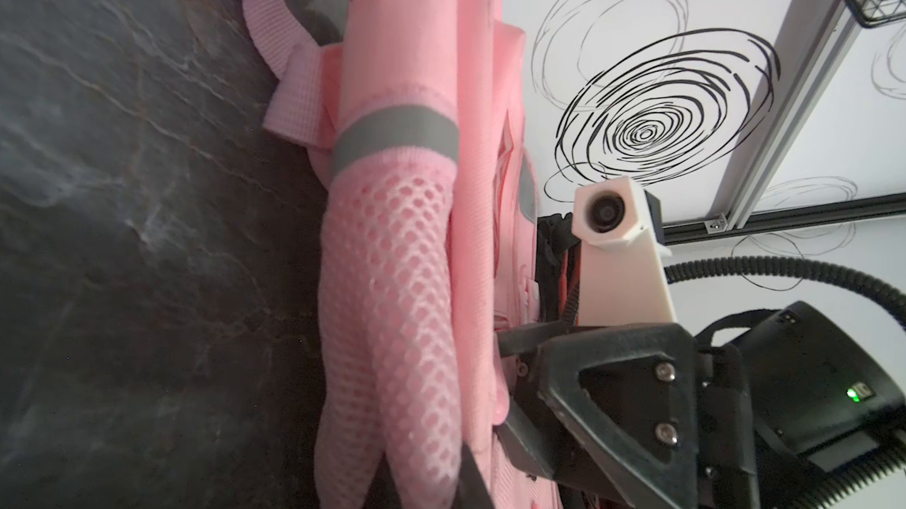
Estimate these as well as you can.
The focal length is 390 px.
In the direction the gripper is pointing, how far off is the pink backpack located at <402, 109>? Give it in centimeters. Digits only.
2.2
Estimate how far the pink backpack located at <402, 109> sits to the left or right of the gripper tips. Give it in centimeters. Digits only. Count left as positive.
+0.5
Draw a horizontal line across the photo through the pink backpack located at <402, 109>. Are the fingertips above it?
no
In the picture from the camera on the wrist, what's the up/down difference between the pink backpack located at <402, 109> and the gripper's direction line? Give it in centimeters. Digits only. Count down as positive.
-7.3
